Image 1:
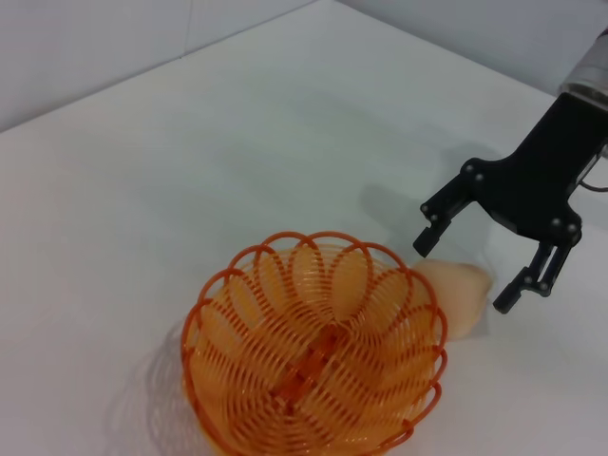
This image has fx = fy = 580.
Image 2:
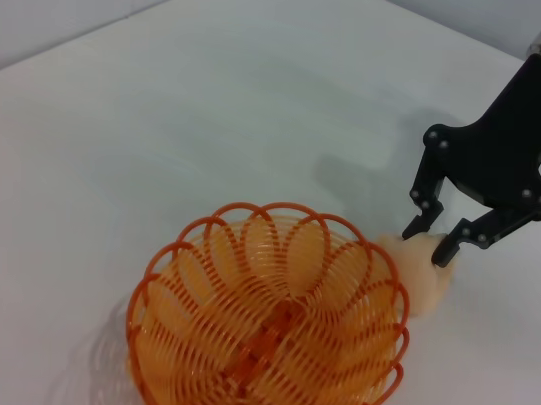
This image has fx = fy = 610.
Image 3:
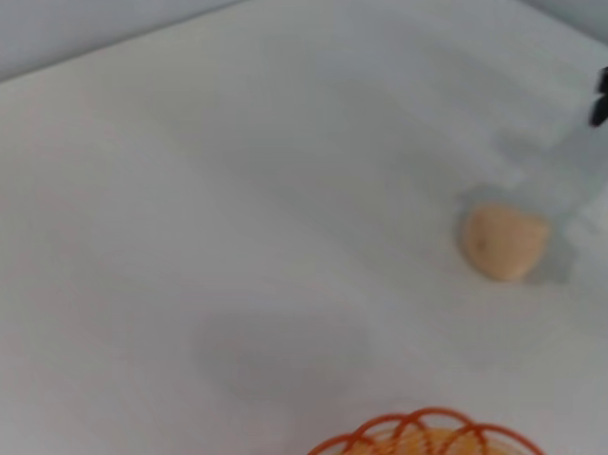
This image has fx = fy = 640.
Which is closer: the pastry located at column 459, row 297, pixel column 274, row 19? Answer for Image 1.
the pastry located at column 459, row 297
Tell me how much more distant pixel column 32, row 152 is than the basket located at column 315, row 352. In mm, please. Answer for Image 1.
86 millimeters
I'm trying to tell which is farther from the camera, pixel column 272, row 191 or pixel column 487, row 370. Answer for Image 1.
pixel column 272, row 191
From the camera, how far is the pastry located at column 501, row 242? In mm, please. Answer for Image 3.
468 millimeters
